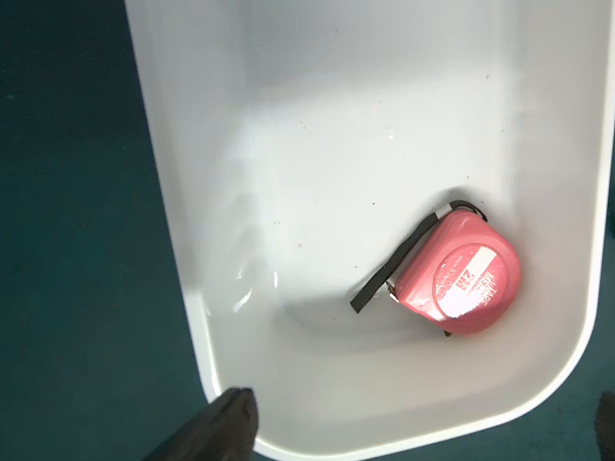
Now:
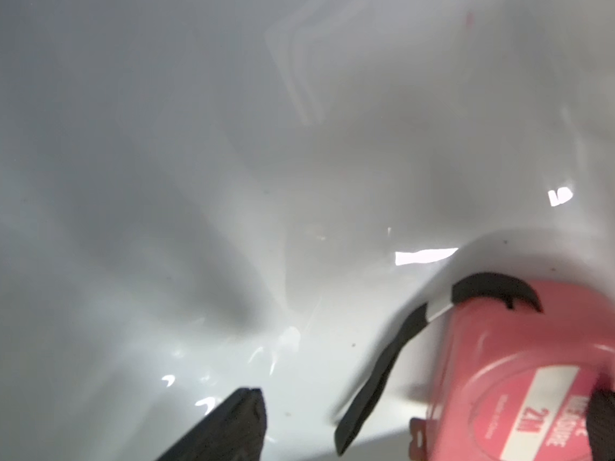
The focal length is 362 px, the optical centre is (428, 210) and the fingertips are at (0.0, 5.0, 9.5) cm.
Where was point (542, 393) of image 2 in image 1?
[475, 263]
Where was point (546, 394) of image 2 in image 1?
[477, 265]
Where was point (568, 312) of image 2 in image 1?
[491, 225]
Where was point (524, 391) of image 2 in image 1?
[469, 258]
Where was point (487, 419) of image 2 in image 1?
[445, 272]
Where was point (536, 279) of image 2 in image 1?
[480, 207]
